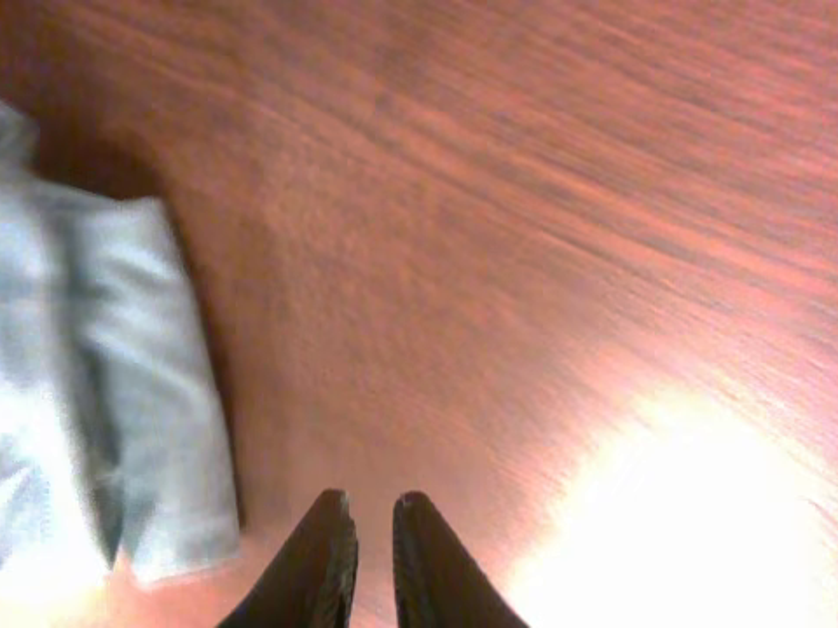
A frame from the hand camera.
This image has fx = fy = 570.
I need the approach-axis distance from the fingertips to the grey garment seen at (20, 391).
Around 2.1 in forward.

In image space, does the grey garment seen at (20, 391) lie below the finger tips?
No.

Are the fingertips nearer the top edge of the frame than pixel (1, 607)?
Yes.

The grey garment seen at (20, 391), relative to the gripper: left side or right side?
Left!

